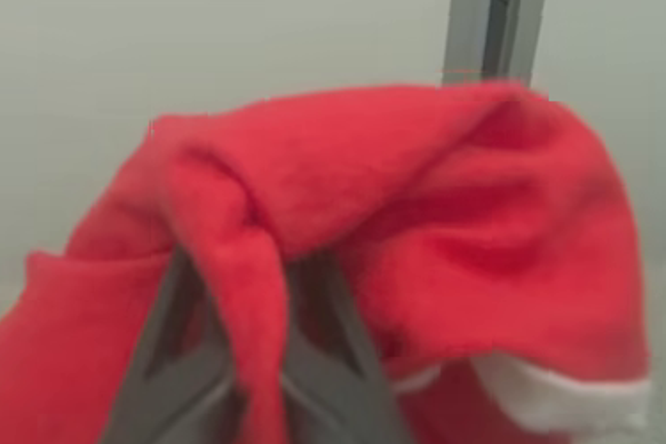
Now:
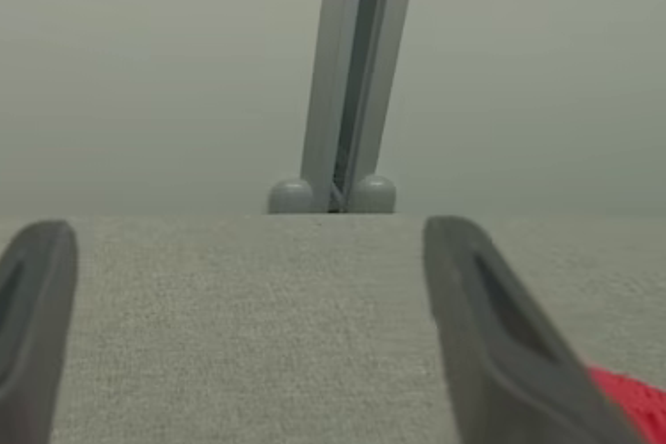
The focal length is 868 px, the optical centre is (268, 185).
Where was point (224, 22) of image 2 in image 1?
[346, 55]
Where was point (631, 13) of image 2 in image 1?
out of view
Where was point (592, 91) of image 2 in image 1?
out of view
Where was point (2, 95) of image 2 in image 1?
[126, 139]
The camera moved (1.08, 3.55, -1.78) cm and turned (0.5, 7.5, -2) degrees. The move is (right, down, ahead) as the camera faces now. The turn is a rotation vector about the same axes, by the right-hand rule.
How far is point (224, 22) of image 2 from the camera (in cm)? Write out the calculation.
In image 1: (346, 55)
Lens distortion: small
Corrected for the turn = (346, 55) rotated by (-0.5, -7.5, 2) degrees = (236, 64)
Parallax in y = 64 - 22 = 42 px
Pixels from centre = 64 - 185 = -121 px
Depth = (focal length · move down - pixels from centre · move ahead) / parallax = (868 · 3.55 - (-121) · (-1.78)) / 42 = (3081.4 - 215.38) / 42 = 2866.02 / 42 = 68.2 cm
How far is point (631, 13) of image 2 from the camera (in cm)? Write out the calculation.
In image 1: out of view, so can't triangulate
Depth ≈ 73.0 cm
